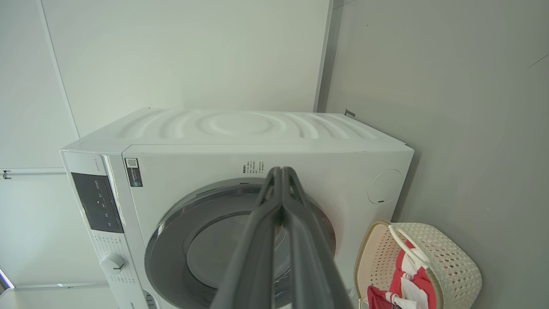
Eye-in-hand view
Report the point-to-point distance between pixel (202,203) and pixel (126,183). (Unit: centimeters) 14.5
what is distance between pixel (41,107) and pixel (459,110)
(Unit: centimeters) 133.0
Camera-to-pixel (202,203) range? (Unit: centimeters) 36.8
